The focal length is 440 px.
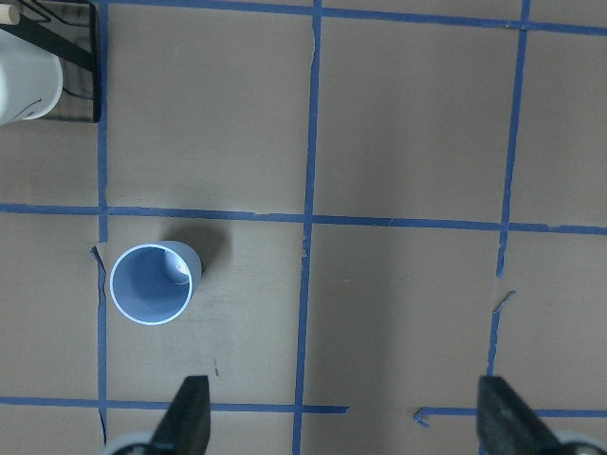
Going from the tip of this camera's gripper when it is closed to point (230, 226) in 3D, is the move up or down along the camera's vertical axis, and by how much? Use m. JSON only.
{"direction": "up", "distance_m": 0.059}

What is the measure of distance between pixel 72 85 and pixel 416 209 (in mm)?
423

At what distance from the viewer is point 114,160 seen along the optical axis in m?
0.51

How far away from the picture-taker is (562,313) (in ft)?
1.81

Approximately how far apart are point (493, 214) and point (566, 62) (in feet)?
0.65

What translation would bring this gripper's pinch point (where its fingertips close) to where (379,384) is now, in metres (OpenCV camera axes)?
(0.079, 0.140, 0.390)

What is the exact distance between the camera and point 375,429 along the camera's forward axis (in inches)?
21.91

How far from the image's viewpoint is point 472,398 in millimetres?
558

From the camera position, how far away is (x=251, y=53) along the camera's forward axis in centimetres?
50.4

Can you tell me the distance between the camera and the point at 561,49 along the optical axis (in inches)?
20.39

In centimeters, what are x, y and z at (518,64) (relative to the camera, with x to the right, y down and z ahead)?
(24.9, -19.2, 51.8)

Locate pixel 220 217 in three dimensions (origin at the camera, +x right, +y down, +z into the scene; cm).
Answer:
(-10.4, -1.1, 52.2)

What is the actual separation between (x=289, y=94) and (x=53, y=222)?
31.5 cm

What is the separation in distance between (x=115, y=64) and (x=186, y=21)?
0.10m

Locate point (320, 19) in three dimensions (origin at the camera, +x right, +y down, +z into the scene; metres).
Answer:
(0.014, -0.238, 0.503)

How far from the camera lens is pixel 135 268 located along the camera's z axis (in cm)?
47.1

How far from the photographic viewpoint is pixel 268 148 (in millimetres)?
516

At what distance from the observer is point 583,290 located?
549 mm

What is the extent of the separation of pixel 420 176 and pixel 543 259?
187 mm

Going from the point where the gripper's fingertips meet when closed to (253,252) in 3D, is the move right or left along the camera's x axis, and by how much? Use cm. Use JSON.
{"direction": "left", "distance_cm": 7.7}

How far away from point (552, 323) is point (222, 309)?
0.41 metres

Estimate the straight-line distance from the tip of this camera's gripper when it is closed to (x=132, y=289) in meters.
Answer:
0.36
